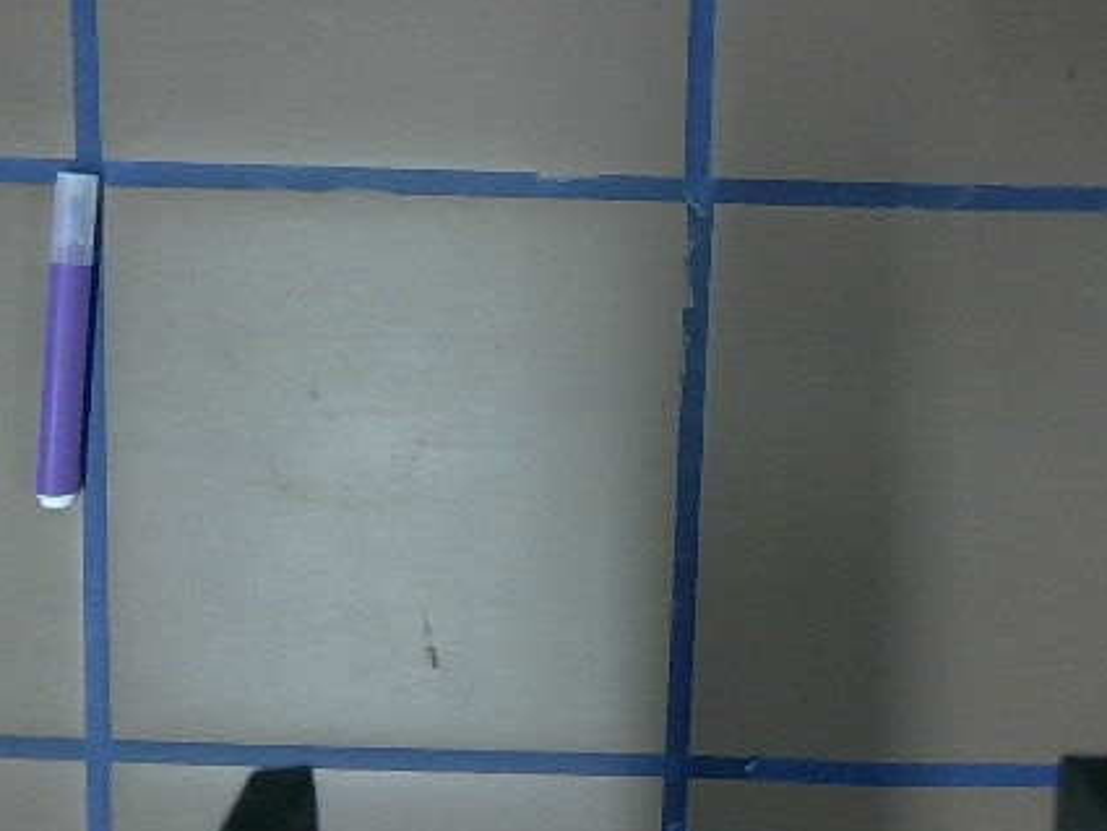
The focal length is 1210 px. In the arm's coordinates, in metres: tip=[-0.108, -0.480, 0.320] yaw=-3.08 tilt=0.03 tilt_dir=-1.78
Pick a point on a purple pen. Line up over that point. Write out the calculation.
Purple pen: at (61, 478)
Going straight down, the gripper lands at: (615, 430)
Offset right in the picture ≈ -0.221 m
Offset up in the picture ≈ -0.012 m
Picture right, in the arm's axes = (cos(yaw), sin(yaw)) = (cos(-3.08), sin(-3.08)) = (-0.998, -0.062)
Picture up, in the arm's axes = (-sin(yaw), cos(yaw)) = (0.062, -0.998)
Move = offset right × picture right + offset up × picture up = -0.221 × (-0.998, -0.062) + (-0.012) × (0.062, -0.998) = (0.220, 0.026) m
New position = tip + move = (-0.108, -0.480) + (0.220, 0.026) = (0.112, -0.454) m
Length of the move = √(0.220² + 0.026²) = 0.222 m
Lined up before moving (within 0.02 m)? 0.222 ≥ 0.02, so no
